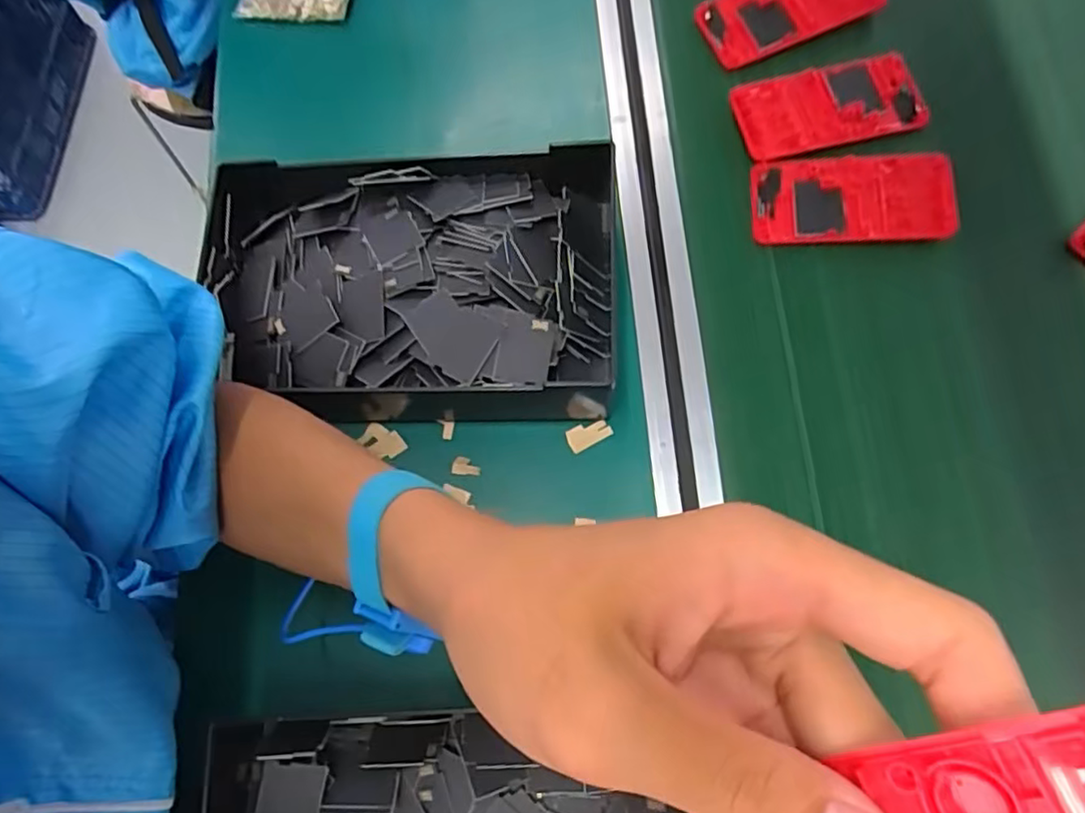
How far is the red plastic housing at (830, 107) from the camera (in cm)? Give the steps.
Endpoints: (737, 127), (918, 87)
True size ≈ 12.5 cm
Apparent size = √((918 - 737)² + (127 - 87)²) = 185 px
Focal length ≈ 640 px
Distance = focal length × true size / apparent size = 640 × 12.5 / 185 = 43.2 cm
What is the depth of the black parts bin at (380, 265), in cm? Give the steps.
Endpoints: (199, 276), (614, 276)
True size ≈ 25.7 cm
Apparent size = 614 - 199 = 415 px
Distance = focal length × true size / apparent size = 640 × 25.7 / 415 = 39.6 cm
